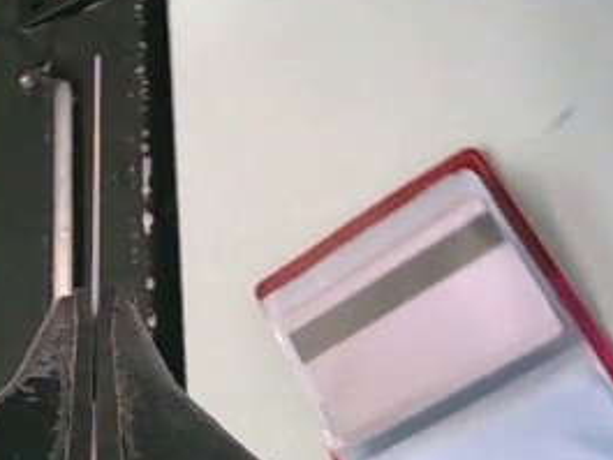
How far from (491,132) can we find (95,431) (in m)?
0.32

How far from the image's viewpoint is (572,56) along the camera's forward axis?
0.39 m

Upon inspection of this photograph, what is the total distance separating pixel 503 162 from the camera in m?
0.39

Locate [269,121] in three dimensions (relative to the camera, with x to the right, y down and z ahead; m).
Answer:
(-0.018, -0.048, 0.446)

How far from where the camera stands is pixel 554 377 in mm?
347

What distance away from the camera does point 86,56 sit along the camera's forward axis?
0.51m

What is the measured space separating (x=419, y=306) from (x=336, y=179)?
79 mm

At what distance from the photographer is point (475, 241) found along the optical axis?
360 mm

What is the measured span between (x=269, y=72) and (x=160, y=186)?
73 mm

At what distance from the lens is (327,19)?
1.465ft

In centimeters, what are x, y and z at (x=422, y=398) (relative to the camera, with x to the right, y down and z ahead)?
(3.7, 5.8, 35.7)

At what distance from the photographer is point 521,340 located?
0.35m

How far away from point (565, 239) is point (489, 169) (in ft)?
0.12

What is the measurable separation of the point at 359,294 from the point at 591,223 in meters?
0.08

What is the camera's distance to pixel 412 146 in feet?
1.34

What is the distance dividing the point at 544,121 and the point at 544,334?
8.4 centimetres

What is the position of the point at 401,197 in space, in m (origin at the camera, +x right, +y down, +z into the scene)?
(0.034, -0.013, 0.397)

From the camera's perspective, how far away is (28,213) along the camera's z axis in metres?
0.50
